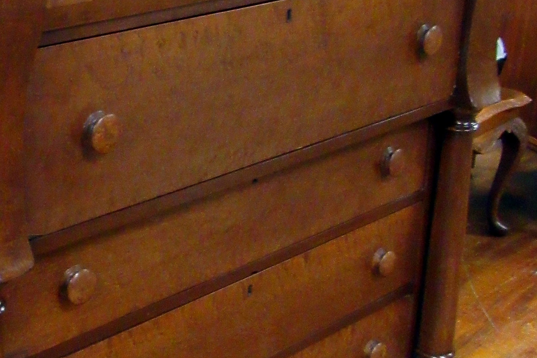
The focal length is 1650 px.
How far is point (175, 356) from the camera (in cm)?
266.4
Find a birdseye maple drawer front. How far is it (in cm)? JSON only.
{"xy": [229, 90], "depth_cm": 249.5}
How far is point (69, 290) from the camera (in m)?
2.415
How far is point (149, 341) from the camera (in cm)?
260.6
